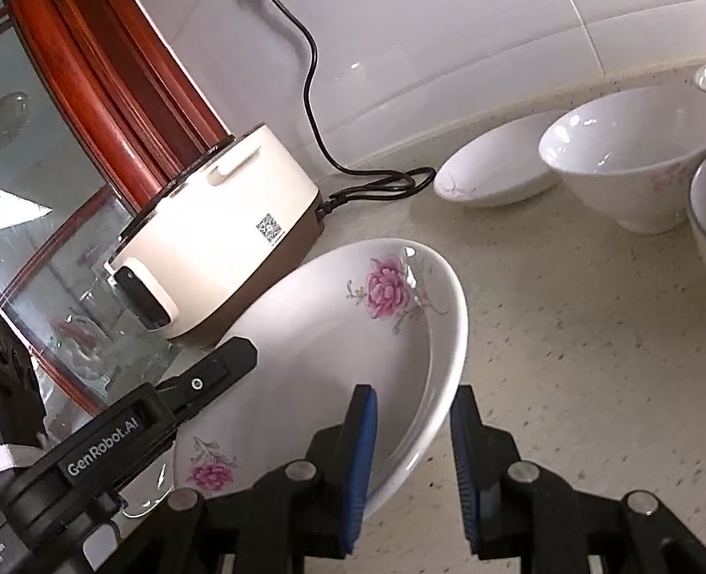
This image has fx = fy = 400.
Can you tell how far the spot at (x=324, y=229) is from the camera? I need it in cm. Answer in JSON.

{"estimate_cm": 50.5}

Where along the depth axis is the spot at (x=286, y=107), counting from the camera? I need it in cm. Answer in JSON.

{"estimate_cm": 51.4}

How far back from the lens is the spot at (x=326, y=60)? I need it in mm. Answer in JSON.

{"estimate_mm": 426}

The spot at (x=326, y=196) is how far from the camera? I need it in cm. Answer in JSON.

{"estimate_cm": 55.1}

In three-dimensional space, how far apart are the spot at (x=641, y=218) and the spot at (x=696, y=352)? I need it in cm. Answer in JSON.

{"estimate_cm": 7.1}

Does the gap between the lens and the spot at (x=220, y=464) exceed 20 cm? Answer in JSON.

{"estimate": false}

